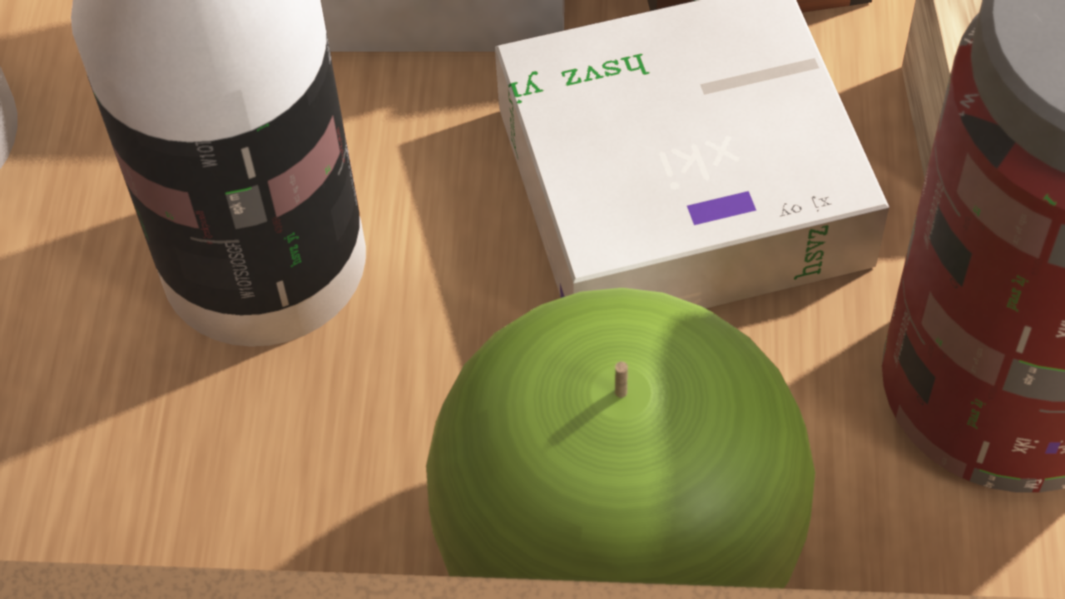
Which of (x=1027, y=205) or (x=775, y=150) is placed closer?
(x=1027, y=205)

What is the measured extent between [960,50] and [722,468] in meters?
0.095

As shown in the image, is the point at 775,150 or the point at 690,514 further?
the point at 775,150

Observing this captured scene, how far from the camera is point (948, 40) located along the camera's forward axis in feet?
1.561

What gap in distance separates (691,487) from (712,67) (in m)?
0.150

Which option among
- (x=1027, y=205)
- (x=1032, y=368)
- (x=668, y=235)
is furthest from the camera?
(x=668, y=235)

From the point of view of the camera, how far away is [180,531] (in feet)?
1.504

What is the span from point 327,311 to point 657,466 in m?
0.134

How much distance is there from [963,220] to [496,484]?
0.108 m

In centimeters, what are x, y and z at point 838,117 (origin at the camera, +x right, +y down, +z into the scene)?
(7.7, -4.6, 48.4)

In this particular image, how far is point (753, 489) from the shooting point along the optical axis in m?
0.386

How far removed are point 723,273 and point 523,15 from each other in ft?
0.321

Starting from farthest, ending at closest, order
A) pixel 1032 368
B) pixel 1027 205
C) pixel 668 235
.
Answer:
pixel 668 235, pixel 1032 368, pixel 1027 205

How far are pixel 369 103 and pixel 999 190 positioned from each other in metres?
0.211

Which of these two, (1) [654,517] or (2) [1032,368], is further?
(2) [1032,368]

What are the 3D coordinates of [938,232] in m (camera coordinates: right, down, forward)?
(0.085, -0.014, 0.399)

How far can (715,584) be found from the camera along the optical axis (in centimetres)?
38.5

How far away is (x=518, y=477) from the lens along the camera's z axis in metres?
0.384

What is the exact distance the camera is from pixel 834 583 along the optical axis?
0.446 metres

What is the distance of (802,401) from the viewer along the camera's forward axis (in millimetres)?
472

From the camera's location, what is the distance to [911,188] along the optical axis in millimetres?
506

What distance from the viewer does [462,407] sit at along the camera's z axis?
40.1cm

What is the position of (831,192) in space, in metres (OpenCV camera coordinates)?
(0.074, -0.026, 0.471)
